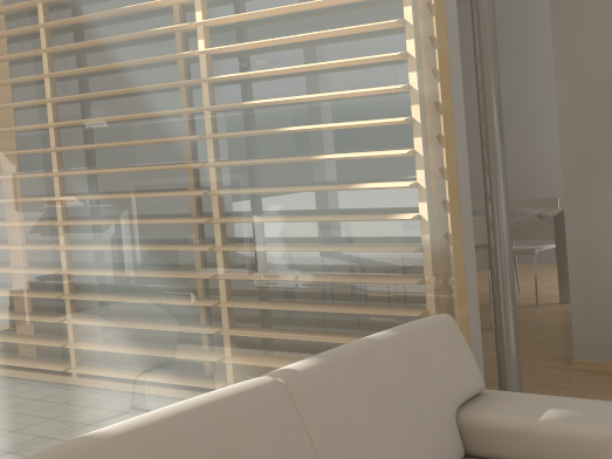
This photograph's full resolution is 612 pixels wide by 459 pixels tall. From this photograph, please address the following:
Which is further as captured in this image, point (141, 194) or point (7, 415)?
point (141, 194)

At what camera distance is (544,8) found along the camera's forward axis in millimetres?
9910

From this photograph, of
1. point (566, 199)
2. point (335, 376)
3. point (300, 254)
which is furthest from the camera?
point (566, 199)

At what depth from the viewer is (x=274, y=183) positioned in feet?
13.0

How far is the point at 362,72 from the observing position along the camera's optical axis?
4.38 meters

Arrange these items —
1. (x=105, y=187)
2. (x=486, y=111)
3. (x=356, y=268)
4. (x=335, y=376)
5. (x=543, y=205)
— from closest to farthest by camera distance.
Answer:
(x=335, y=376)
(x=105, y=187)
(x=356, y=268)
(x=486, y=111)
(x=543, y=205)

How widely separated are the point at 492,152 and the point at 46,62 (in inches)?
103

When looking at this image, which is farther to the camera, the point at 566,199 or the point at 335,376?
the point at 566,199

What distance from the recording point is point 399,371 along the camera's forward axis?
10.2 feet

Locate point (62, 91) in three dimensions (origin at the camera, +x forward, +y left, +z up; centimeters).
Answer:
(324, 74, 42)

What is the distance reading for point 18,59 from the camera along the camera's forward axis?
10.2 ft

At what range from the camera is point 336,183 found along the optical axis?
4.25 meters

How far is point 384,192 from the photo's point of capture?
450 centimetres

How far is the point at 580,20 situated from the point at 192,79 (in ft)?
9.53

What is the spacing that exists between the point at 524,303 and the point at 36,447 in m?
5.64

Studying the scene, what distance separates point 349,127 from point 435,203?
719 millimetres

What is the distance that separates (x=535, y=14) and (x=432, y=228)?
231 inches

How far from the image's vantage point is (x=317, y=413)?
2.81 m

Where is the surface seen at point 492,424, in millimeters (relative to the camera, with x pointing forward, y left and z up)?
(3174, -570, -596)

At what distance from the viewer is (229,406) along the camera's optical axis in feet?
8.63

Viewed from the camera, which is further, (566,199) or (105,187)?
(566,199)

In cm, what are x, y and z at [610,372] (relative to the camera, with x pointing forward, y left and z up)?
(580, -172, -81)

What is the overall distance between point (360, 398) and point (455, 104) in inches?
91.8
